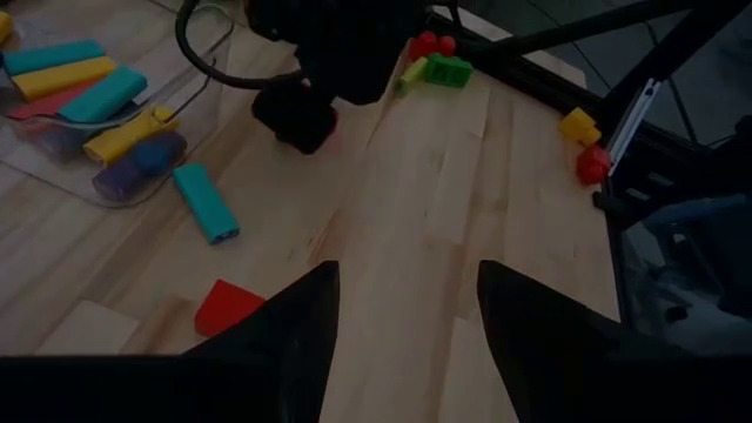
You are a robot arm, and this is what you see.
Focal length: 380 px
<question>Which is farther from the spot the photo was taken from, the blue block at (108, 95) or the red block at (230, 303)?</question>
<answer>The blue block.</answer>
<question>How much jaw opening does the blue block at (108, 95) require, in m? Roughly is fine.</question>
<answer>0.03m.</answer>
